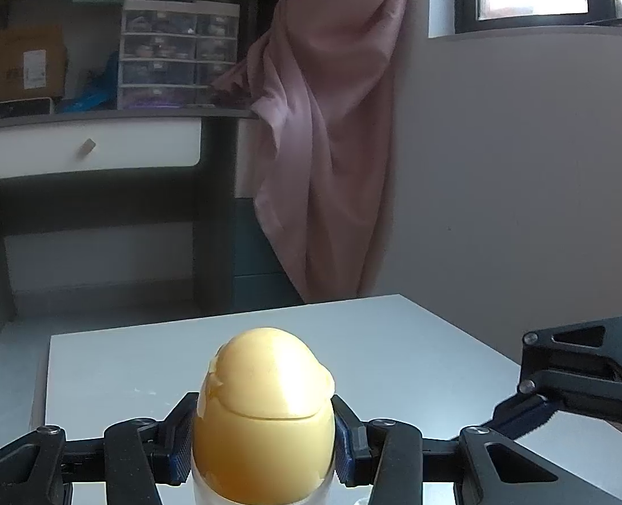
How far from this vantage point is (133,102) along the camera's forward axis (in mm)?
1171

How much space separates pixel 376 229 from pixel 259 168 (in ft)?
1.257

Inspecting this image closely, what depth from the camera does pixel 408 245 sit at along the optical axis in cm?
112.4

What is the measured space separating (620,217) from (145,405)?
75.8 cm

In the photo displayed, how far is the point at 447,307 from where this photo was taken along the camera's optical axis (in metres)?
1.007

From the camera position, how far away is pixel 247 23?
1.271 metres

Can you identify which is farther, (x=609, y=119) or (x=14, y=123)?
(x=14, y=123)

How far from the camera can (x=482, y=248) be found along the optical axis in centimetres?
90.8

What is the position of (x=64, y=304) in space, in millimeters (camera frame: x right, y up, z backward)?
(-946, -180, -1450)

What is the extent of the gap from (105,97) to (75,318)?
2.648 feet

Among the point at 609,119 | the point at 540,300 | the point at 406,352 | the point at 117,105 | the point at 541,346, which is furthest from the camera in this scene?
the point at 117,105

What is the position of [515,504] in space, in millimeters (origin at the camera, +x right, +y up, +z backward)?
(38, -43, -61)

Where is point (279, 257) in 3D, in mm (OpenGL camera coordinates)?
(-88, -14, -1181)

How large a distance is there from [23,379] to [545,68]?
1.541m

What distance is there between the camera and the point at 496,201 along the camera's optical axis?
864 mm

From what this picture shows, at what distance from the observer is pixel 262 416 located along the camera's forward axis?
0.303 ft

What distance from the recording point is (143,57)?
1151 mm

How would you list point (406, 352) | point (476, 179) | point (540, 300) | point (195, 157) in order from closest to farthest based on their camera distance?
point (406, 352) → point (540, 300) → point (476, 179) → point (195, 157)

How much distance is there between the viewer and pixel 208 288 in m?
1.412

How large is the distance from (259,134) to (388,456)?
3.477 ft

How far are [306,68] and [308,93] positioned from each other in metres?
0.082

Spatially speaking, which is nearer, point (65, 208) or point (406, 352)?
point (406, 352)
